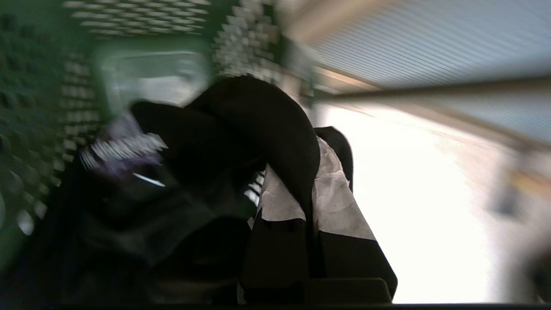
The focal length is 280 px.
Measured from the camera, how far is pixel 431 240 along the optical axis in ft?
2.79

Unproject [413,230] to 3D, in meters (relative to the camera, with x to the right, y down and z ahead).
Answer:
(0.401, 0.224, 0.824)

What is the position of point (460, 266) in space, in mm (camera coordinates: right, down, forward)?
(593, 360, 902)

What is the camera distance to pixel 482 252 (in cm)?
93.0

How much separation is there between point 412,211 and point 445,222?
140 mm

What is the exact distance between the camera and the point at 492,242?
3.085 feet

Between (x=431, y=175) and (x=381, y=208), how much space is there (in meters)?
0.20

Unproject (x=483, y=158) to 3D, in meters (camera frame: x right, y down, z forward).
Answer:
(0.660, 0.011, 0.896)

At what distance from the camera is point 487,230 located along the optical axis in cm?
92.7

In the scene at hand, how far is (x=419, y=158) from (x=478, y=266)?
0.46 meters

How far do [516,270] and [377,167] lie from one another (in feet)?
2.36

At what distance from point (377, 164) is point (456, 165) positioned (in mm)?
295

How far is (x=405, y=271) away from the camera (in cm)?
82.7

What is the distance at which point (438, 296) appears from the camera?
0.88m

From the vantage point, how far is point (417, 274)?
84.3cm

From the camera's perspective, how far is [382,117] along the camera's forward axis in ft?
2.48

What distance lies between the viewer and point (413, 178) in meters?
0.81

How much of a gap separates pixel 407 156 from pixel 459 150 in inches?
8.09
